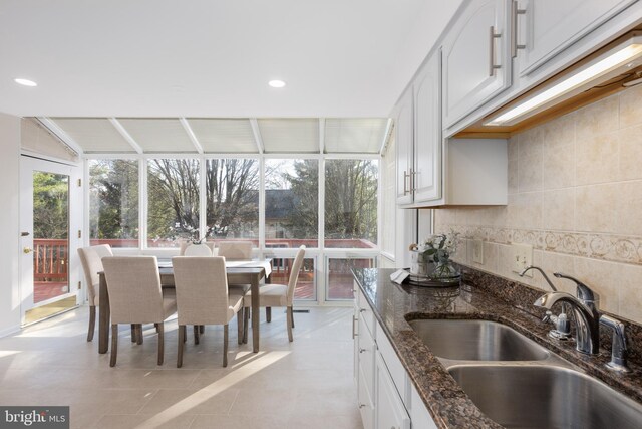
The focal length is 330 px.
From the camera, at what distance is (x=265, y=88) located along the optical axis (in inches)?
116

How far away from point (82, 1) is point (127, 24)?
0.79 ft

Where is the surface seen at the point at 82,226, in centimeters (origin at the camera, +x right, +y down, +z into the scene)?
(-338, 17, 464)

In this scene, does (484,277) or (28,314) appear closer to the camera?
(484,277)

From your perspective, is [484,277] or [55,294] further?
[55,294]

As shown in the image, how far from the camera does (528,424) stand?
97 cm

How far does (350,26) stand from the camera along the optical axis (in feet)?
6.78

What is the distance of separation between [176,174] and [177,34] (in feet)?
9.56

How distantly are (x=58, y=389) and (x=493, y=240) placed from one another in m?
3.13

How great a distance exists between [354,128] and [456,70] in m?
3.00

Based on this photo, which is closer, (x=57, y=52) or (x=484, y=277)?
(x=484, y=277)

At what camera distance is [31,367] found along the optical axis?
109 inches

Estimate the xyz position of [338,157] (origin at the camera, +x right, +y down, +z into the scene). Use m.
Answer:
(0.25, -0.81, 4.65)

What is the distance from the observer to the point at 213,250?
4008 mm

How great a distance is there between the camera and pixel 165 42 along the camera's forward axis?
2217 millimetres

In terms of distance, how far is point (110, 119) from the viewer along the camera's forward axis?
4180 millimetres

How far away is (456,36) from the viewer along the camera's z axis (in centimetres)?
138

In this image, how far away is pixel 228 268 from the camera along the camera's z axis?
3180 mm

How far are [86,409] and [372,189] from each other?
12.3 feet

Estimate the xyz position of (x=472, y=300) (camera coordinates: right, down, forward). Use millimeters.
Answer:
(718, 408, 1547)

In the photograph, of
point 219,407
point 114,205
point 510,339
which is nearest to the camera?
point 510,339

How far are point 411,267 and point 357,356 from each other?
0.67 meters

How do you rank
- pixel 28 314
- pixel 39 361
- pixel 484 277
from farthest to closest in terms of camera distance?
pixel 28 314, pixel 39 361, pixel 484 277
